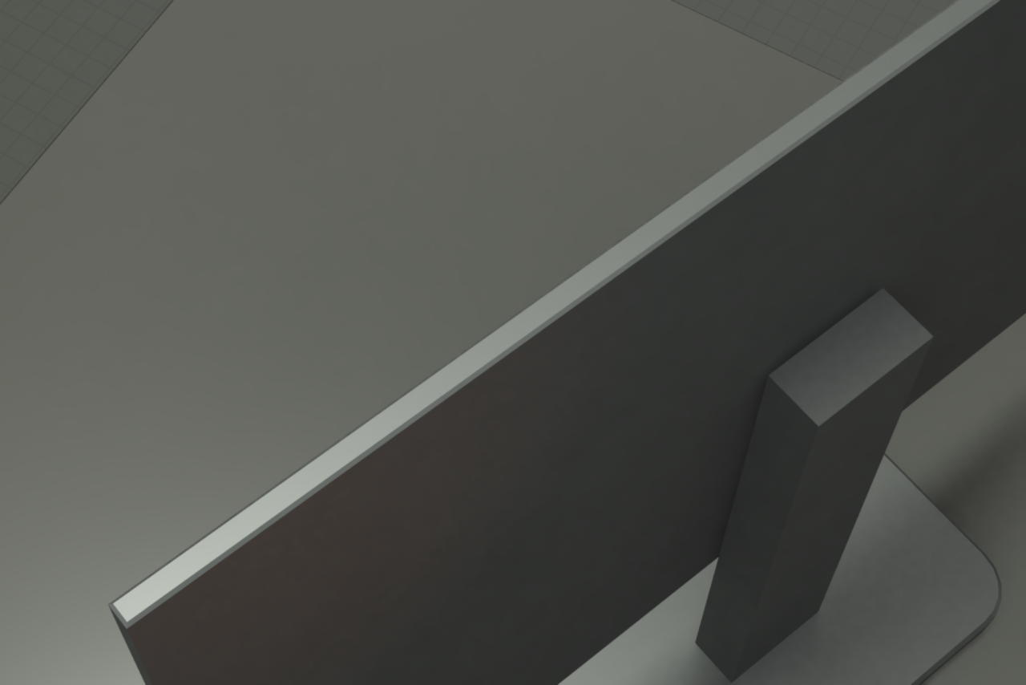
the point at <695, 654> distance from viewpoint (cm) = 92
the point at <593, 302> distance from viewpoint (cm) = 53
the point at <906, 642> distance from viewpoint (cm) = 92
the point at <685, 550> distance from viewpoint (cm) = 79
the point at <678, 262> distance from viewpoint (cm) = 55
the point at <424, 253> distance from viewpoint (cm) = 103
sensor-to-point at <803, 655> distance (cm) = 92
